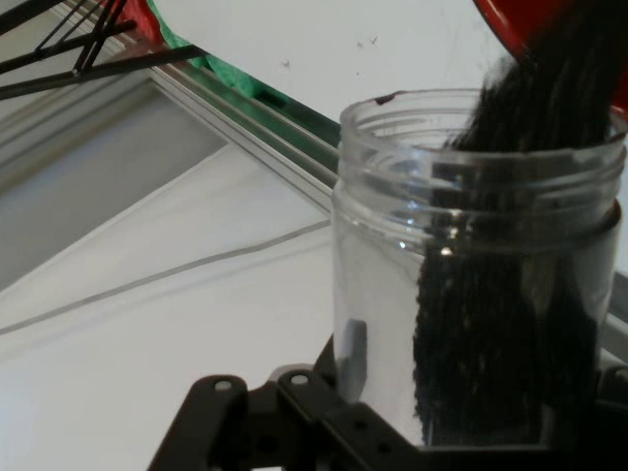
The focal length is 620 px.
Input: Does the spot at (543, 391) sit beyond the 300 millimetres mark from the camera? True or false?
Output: false
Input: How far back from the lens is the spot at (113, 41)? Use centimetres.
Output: 113.2
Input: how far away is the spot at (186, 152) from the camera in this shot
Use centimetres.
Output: 95.2
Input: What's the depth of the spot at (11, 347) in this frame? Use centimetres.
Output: 75.8
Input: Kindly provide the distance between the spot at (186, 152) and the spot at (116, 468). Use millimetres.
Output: 492
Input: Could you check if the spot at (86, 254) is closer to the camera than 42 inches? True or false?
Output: true
